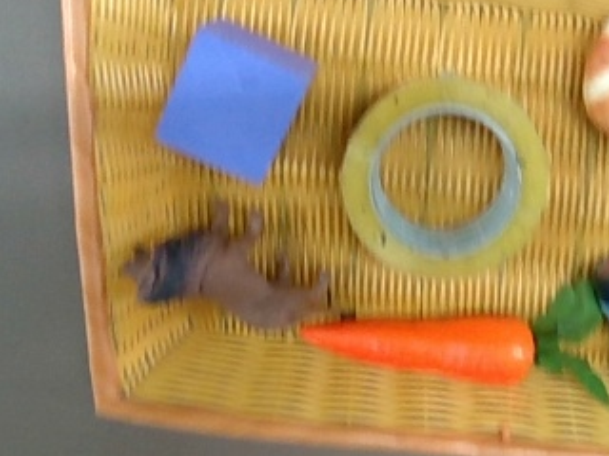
Which side of the image centre is crowded by the tape, left or right?
right
For a person standing where the camera is and facing the same way, which hand, right or left, is farther from the tape?
left
